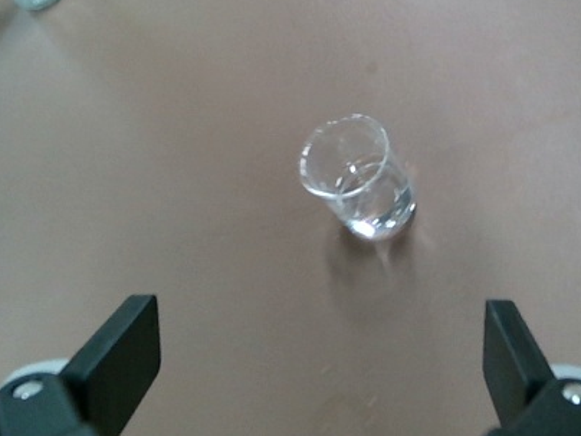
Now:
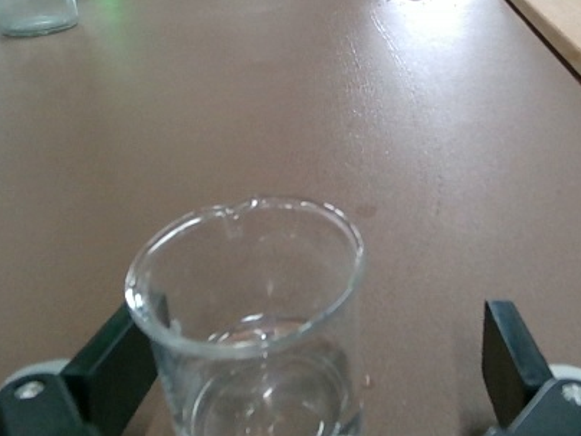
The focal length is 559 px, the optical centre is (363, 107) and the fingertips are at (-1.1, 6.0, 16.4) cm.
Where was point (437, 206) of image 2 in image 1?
[414, 49]
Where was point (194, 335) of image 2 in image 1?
[331, 184]
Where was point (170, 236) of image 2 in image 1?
[306, 152]
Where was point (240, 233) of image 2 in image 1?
[329, 137]
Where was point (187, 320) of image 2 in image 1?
[325, 179]
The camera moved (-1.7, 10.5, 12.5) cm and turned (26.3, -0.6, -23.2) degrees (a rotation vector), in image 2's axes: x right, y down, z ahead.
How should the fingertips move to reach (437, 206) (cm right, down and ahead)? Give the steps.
Match in image 1: (414, 49)
Lens distortion: small
Corrected for the turn = (414, 49) rotated by (-26.3, 0.6, 23.2) degrees = (389, 336)
Disparity in y = 336 − 206 = 130 px
Pixels from centre = 336 − 107 = 229 px
Depth = (focal length × move down − pixels from centre × move ahead) ÷ disparity = (559 × 10.5 − 229 × 12.5) ÷ 130 = (5869.5 − 2862.5) ÷ 130 = 3007 ÷ 130 = 23.1 cm
Right of the camera = (x − centre x) × depth ÷ focal length = (437 − 363) × 23.1 ÷ 559 = 3.1 cm
Down from the camera = (y − centre y) × depth ÷ focal length = (206 − 107) × 23.1 ÷ 559 = 4.1 cm
From the fingertips = (right, down, depth) − fingertips = (3.1, 4.1, 23.1) − (-1.1, 6.0, 16.4) = (4.2, -1.9, 6.7) cm
Would the fingertips close on that exact spot? no
